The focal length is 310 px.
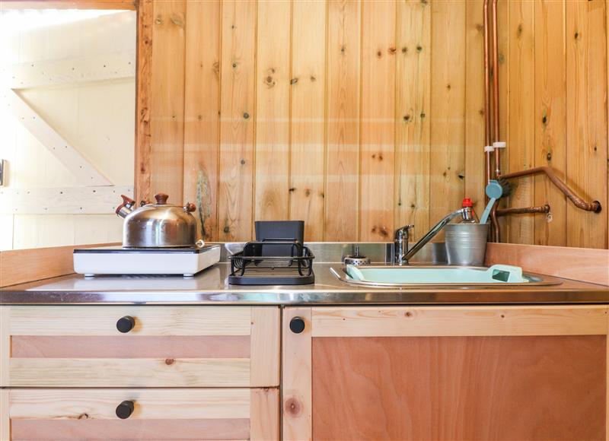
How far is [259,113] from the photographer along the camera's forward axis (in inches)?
52.4

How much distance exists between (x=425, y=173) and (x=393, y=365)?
894 mm

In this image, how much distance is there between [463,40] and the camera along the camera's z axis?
1.36 meters

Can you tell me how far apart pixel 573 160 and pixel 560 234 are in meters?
0.25

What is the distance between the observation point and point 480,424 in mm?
710

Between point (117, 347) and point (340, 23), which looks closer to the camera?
point (117, 347)

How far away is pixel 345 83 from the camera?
134 centimetres

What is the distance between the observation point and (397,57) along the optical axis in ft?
4.42

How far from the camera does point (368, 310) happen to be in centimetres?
72

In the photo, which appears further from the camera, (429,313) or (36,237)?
(36,237)

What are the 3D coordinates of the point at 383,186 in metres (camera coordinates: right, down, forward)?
(0.34, -0.15, 1.34)

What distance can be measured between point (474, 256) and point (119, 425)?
48.1 inches

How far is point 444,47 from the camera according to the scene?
1.36 m

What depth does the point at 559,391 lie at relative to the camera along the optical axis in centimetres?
72

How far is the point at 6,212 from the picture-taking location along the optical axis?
4.59 ft

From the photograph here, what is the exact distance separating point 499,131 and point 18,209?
7.10 feet

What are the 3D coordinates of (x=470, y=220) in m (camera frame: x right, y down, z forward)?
(0.65, 0.00, 1.20)

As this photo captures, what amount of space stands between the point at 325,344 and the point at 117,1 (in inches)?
65.8

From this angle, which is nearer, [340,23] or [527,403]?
[527,403]

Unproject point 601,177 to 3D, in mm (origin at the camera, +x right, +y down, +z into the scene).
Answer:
(897, -130, 929)

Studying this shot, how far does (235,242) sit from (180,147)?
485 millimetres
